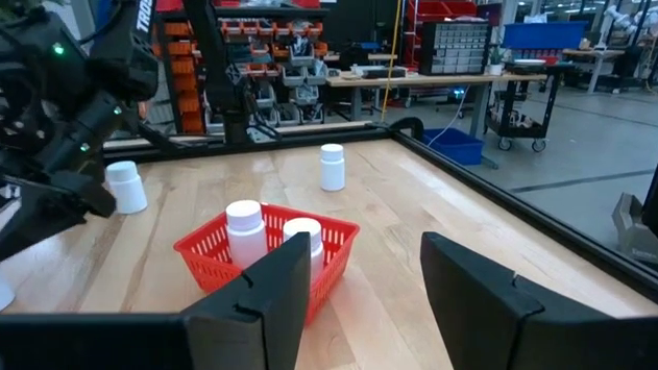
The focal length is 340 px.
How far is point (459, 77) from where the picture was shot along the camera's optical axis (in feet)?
8.018

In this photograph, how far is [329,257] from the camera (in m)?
0.358

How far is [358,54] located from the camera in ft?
9.851

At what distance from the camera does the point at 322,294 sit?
302 millimetres

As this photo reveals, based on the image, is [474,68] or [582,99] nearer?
[474,68]

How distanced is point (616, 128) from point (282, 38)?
4022 millimetres

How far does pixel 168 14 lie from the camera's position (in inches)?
86.69

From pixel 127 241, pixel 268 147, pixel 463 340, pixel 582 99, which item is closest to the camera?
pixel 463 340

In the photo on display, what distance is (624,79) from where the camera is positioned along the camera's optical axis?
486.3cm

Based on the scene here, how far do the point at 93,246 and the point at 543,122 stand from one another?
142.50 inches

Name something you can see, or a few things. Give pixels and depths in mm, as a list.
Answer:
- basket (205, 257): 296 mm

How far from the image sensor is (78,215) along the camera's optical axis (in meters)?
0.323

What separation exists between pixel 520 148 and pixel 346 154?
313.6 cm

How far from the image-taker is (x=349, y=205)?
50.3cm

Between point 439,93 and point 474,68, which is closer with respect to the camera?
point 474,68

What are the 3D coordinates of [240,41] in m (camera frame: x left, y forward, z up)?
(0.516, 1.961, 0.839)

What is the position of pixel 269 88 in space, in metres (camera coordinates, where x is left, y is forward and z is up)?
(0.377, 2.142, 0.616)

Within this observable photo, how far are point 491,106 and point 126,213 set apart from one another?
352.8 centimetres
